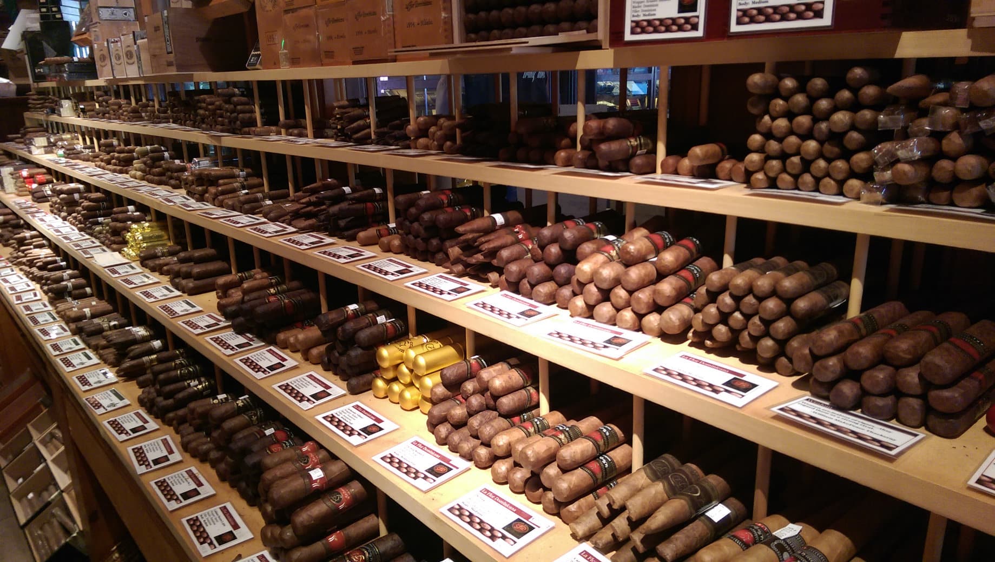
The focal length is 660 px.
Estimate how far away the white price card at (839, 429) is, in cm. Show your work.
Endpoints: (779, 404), (910, 447)
Physical span ≈ 27.5 cm
Span in pixels = sqrt((910 - 779)^2 + (447 - 404)^2) = 138 px
Depth = focal length * physical span / span in pixels = 660 * 27.5 / 138 = 131.5 cm
